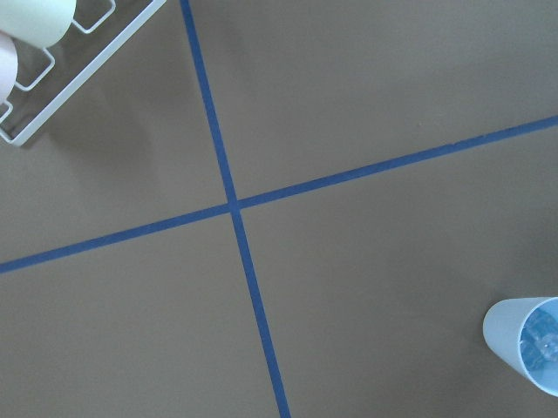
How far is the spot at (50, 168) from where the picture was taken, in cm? Roughly 43.7 cm
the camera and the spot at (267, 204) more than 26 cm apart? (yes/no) Yes
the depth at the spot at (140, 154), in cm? Roughly 43.7 cm
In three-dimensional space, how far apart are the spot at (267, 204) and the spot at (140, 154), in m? Roughly 0.147 m
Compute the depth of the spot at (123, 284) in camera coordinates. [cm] Roughly 42.2 cm
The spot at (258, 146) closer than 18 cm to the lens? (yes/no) No
